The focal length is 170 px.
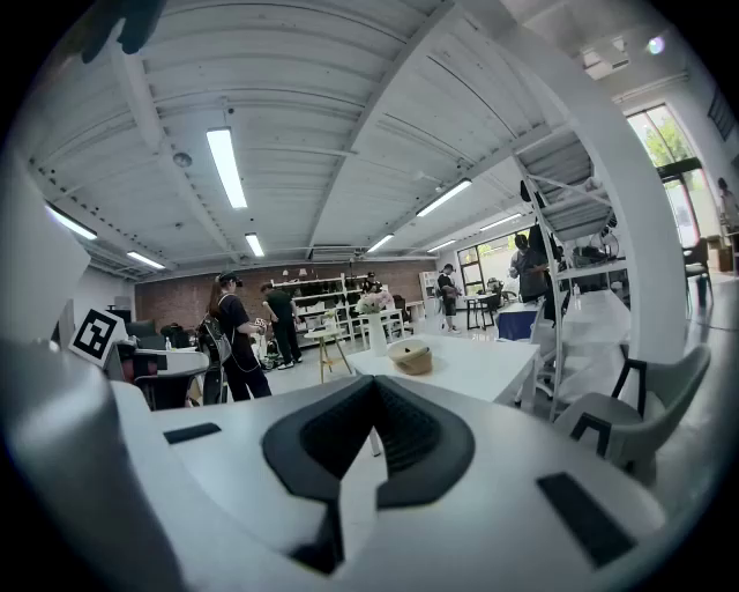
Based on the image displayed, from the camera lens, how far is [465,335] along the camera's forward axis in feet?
10.736

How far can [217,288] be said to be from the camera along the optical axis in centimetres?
130.0

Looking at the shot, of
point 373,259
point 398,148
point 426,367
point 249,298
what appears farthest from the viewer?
point 373,259

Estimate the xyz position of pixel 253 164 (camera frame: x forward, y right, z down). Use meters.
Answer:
(1.564, -1.466, -1.525)

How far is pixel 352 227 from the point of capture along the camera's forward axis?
397.8 cm

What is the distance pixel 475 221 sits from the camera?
3860mm

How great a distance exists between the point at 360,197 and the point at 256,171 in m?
1.693

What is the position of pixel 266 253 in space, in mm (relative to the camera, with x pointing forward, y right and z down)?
(4223, -2960, -1019)

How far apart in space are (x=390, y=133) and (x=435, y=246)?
3.575m

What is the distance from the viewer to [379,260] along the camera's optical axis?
5393 mm

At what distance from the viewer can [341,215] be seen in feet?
11.000

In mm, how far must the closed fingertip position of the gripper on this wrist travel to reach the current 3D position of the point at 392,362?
737

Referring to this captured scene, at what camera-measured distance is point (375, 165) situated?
211.6 centimetres

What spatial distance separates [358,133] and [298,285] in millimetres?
3906

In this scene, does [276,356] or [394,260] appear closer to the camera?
[276,356]

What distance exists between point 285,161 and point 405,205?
2.388 meters

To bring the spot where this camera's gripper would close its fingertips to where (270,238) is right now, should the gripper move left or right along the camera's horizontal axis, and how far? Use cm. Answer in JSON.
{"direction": "left", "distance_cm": 244.9}

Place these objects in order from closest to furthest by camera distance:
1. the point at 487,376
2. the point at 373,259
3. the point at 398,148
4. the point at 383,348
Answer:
the point at 487,376 < the point at 383,348 < the point at 398,148 < the point at 373,259

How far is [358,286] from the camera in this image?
516.3cm

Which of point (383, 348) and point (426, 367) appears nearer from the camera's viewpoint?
point (426, 367)

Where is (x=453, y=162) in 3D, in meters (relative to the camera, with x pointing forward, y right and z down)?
(2.119, 1.165, -1.923)

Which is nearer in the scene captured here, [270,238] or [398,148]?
[398,148]

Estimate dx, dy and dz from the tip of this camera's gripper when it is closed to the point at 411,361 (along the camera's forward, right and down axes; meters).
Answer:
(0.510, 0.144, 0.209)

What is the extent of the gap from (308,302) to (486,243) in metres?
5.196

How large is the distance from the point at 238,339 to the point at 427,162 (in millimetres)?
3122

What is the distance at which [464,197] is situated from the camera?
307.9 cm

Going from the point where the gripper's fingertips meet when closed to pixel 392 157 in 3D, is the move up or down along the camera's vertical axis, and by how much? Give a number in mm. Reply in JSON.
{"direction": "up", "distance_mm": 1840}
